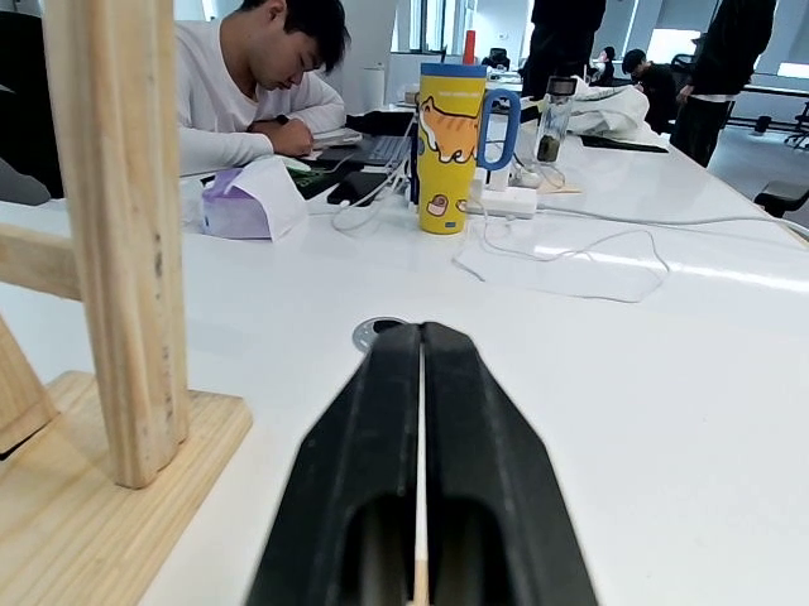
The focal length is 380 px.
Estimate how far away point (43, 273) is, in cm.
16.2
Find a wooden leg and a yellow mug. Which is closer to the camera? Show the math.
Wooden leg: pixel (110, 47), depth ≈ 11.3 cm
Yellow mug: pixel (456, 104), depth ≈ 47.0 cm
Depths: 11.3 < 47.0
Answer: wooden leg
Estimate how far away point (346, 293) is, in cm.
41.5
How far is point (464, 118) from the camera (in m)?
0.482
